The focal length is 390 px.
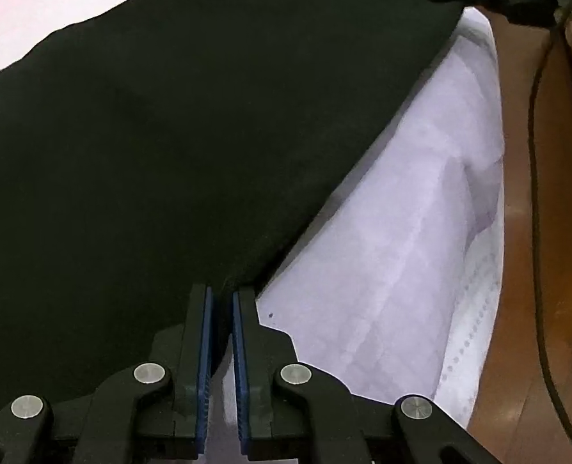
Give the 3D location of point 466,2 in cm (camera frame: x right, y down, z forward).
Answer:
(16.1, -18.2, 26.6)

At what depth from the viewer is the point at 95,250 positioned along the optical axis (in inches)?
5.04

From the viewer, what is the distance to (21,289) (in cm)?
11.5

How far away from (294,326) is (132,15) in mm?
204

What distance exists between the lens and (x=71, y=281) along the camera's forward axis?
0.396 ft

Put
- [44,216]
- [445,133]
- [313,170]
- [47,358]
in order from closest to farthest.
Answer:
[47,358]
[44,216]
[313,170]
[445,133]

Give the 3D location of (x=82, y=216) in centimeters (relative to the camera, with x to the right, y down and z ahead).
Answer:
(-7.5, -0.5, 13.3)

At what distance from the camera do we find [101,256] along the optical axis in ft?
0.418

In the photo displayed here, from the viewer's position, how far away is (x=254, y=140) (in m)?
0.166

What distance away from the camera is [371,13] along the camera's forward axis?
246 millimetres

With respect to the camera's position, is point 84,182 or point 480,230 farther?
point 480,230

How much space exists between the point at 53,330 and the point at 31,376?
0.018m

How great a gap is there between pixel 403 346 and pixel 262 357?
7.1 cm

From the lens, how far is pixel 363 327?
13.7 centimetres

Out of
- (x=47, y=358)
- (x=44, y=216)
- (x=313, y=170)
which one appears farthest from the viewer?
(x=313, y=170)

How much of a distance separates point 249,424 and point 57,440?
37mm

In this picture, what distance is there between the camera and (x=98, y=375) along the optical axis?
10.9cm

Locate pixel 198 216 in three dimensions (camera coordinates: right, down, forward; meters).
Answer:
(-0.032, -0.005, 0.142)

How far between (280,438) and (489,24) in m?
0.380

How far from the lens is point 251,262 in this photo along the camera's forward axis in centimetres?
13.7

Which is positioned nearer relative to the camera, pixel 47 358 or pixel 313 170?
pixel 47 358

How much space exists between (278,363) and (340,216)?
8.5cm

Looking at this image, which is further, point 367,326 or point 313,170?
point 313,170
